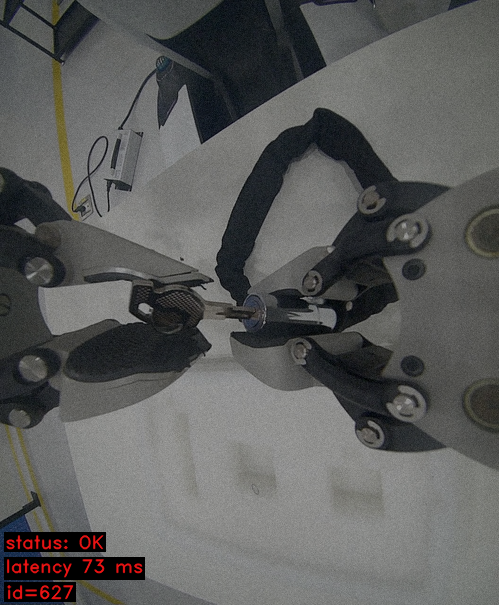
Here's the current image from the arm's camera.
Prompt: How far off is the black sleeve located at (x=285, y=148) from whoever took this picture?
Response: approx. 0.201 metres

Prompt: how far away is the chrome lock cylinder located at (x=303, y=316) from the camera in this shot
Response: approx. 0.110 metres

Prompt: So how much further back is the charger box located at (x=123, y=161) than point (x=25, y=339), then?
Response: approx. 0.961 metres

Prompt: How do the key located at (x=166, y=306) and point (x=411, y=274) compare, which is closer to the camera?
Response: point (x=411, y=274)

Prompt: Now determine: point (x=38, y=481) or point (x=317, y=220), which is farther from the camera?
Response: point (x=38, y=481)

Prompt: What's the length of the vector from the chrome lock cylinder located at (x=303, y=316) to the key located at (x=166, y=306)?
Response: approx. 0.062 metres

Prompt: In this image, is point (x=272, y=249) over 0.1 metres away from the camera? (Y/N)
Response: Y

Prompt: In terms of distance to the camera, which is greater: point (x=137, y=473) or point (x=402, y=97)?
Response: point (x=137, y=473)

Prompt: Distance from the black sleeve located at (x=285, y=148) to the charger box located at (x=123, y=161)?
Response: approx. 1.227 metres

